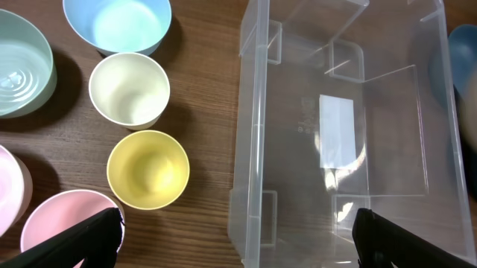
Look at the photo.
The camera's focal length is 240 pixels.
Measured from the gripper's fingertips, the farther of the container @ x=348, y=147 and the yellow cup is the container.
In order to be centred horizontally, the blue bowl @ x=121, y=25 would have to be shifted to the right.
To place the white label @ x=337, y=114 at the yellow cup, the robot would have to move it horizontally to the left in the image.
